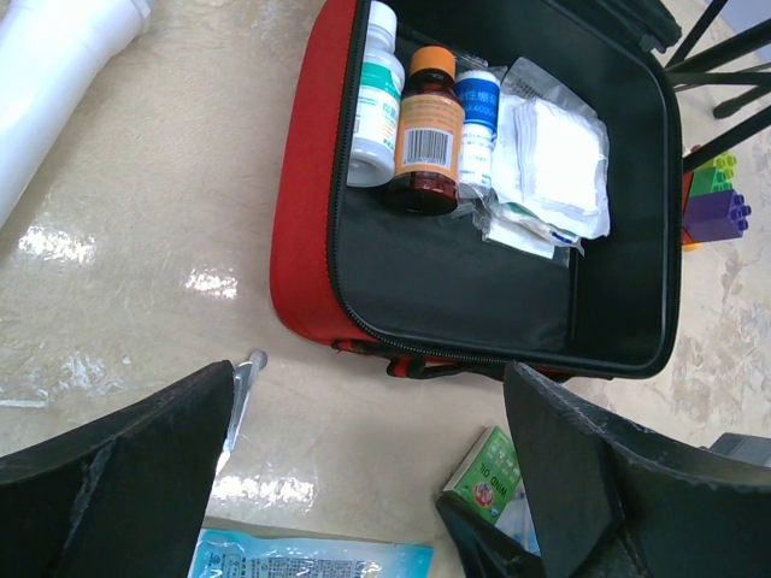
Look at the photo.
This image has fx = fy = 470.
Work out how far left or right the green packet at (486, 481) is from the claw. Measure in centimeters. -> 7 cm right.
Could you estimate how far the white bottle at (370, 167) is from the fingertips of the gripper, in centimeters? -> 15 cm.
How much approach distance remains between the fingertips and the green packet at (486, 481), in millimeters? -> 28 mm.
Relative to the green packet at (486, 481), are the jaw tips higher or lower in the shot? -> Higher.
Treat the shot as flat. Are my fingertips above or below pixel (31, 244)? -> Below.
